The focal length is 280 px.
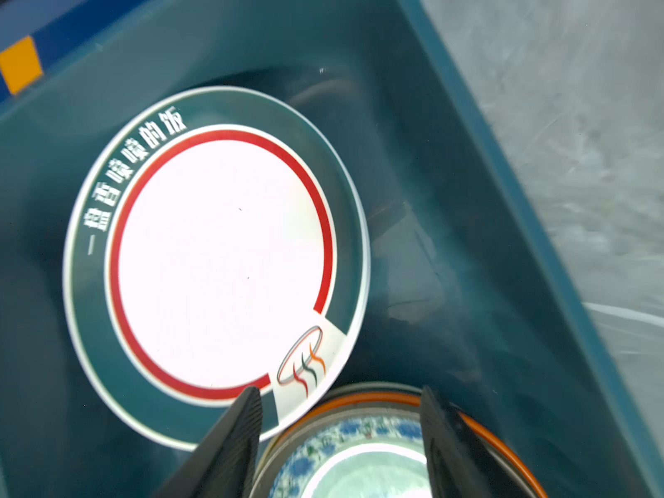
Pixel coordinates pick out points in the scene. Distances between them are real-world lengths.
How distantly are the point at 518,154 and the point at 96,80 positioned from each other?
233mm

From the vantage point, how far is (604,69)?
155 millimetres

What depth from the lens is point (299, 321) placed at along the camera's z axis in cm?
15.8

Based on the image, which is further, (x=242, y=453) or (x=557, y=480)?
(x=557, y=480)

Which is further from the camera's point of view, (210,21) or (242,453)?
(210,21)

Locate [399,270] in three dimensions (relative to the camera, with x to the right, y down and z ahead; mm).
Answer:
(41, 12, 168)

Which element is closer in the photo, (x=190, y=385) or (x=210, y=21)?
(x=210, y=21)

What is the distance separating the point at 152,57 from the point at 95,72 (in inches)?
1.09

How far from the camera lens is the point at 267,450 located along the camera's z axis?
0.150m

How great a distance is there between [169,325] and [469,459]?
171 mm

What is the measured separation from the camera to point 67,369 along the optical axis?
163 mm

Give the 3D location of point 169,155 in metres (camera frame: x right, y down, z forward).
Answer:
(-0.098, -0.054, 0.172)

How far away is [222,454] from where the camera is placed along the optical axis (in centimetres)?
6.9

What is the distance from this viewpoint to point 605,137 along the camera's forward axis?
154mm

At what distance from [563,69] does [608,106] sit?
3.2 centimetres

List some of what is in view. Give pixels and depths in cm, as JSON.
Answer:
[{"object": "green-rimmed plate", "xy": [217, 262], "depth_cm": 17.5}]

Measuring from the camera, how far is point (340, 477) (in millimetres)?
150

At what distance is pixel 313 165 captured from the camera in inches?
6.01
